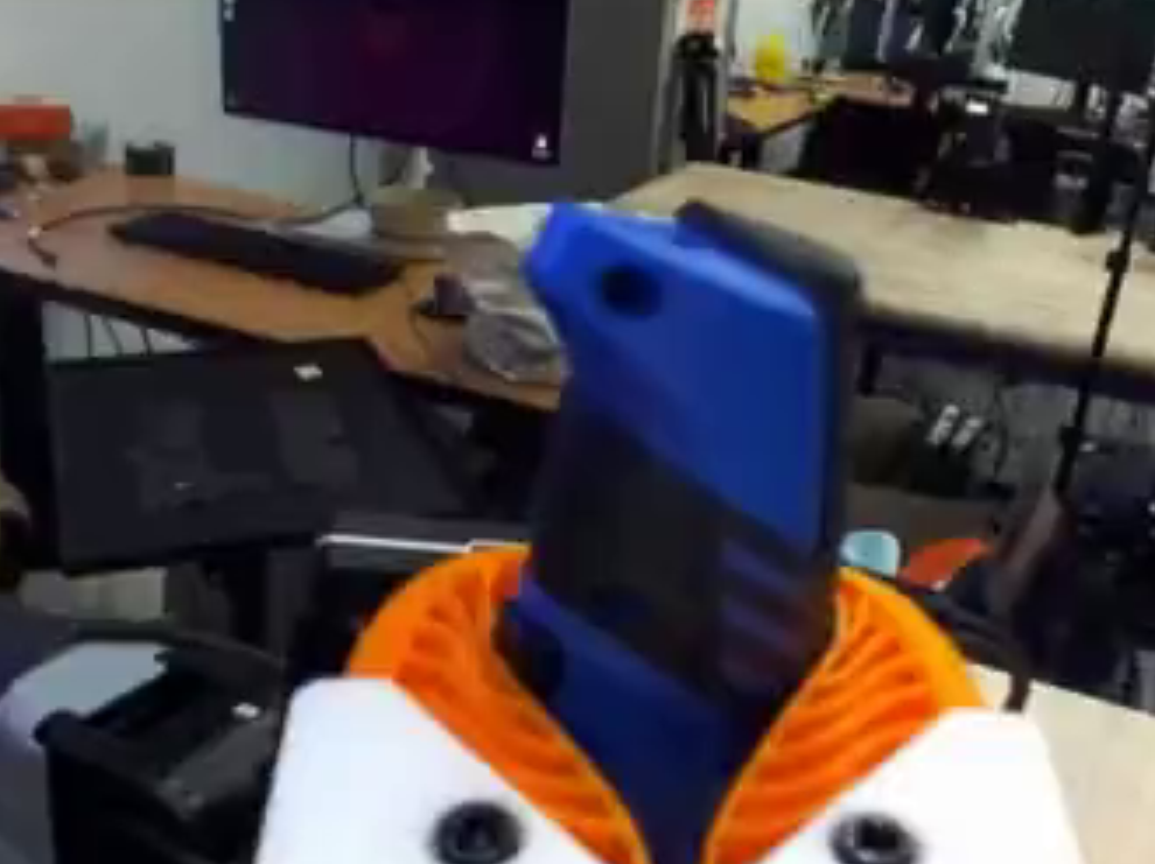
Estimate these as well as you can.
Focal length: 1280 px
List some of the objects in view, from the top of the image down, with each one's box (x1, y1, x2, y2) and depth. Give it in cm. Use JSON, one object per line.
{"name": "black office chair", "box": [794, 98, 942, 199], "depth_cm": 418.4}
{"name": "black keyboard", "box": [112, 213, 402, 294], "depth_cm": 174.7}

